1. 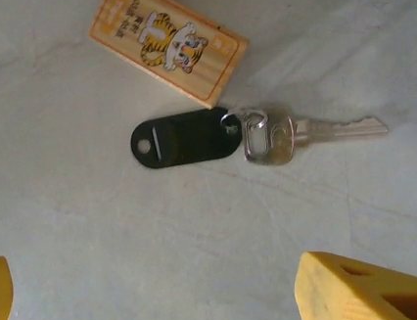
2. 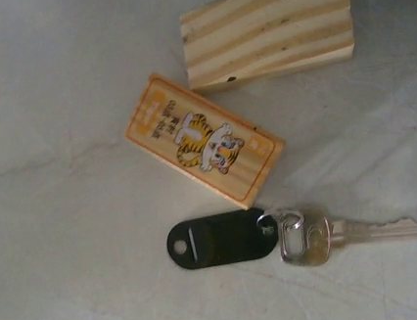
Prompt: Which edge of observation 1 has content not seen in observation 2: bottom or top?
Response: bottom

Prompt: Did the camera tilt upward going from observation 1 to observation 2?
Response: yes

